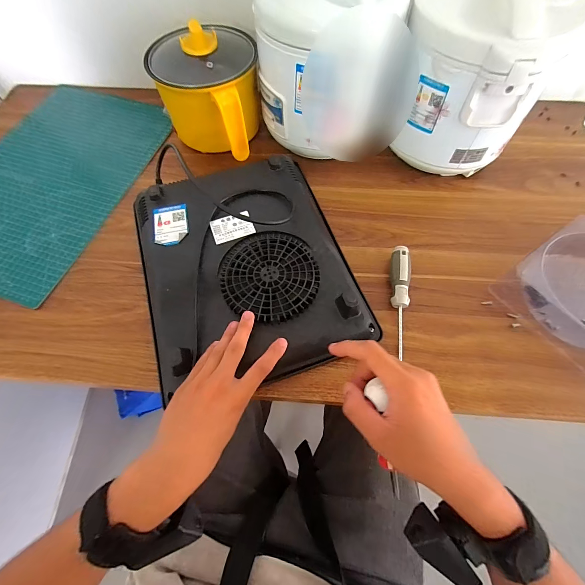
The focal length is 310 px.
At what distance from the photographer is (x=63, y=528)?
0.27 metres

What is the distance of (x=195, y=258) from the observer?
0.39m

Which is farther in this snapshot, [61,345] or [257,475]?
[257,475]

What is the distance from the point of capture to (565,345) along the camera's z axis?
15.05 inches

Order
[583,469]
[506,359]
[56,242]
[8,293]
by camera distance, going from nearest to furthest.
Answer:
1. [506,359]
2. [8,293]
3. [56,242]
4. [583,469]

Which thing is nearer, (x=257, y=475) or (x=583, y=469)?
(x=257, y=475)

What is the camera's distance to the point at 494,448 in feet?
4.41

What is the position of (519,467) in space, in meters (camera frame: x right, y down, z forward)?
(0.939, 0.723, 1.263)

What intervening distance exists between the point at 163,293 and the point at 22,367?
0.21 m

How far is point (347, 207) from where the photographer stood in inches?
19.84

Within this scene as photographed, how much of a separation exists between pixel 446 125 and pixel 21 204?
67.2cm

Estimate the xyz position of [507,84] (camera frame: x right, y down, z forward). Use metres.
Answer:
(0.256, -0.248, 0.363)

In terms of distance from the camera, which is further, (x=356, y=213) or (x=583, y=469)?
(x=583, y=469)

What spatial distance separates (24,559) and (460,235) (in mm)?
616

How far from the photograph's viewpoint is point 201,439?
0.27 m

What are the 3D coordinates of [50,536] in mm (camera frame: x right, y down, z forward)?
(-212, 214, 268)

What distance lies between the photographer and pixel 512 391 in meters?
0.37

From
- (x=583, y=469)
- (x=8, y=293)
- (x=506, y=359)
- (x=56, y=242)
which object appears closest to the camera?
(x=506, y=359)

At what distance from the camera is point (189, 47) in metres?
0.46

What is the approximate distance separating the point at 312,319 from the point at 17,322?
1.356ft

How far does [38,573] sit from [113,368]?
191 mm

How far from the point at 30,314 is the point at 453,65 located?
2.127 ft

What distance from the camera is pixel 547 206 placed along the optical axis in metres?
0.50
